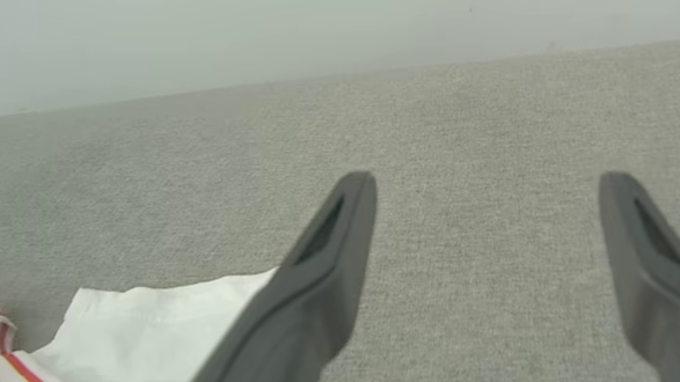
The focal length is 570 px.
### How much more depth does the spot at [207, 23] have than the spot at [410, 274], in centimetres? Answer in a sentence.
The spot at [207, 23] is 45 cm farther back.

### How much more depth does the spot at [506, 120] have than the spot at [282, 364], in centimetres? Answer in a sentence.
The spot at [506, 120] is 29 cm farther back.

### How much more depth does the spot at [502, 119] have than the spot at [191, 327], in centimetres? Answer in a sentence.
The spot at [502, 119] is 6 cm farther back.

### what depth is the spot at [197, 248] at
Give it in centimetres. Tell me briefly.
About 36 cm.

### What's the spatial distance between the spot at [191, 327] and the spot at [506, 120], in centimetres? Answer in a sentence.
They're about 22 cm apart.

